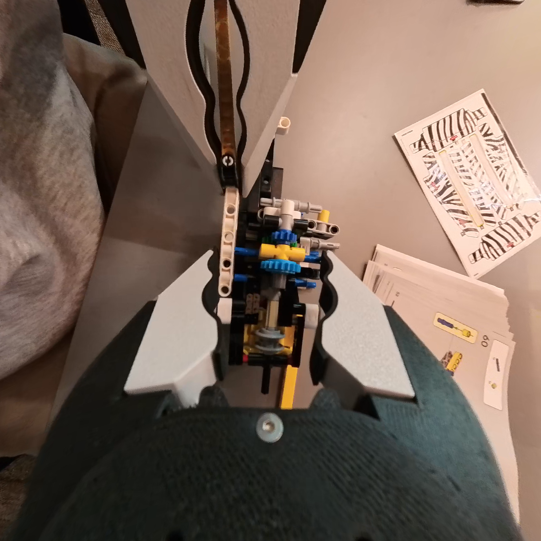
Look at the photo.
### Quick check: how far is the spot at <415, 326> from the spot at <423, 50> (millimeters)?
246

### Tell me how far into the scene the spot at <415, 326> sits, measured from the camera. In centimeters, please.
18.7

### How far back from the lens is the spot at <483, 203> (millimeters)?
204

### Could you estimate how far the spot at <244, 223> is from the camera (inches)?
5.8

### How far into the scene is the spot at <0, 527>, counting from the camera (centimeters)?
72.9

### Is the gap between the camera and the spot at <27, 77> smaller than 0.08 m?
No.

